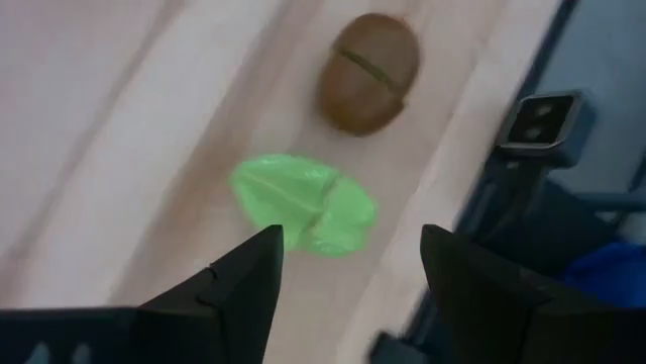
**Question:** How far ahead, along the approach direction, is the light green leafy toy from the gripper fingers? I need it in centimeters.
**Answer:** 5.7 cm

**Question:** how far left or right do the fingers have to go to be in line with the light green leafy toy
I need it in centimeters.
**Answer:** 2.6 cm to the left

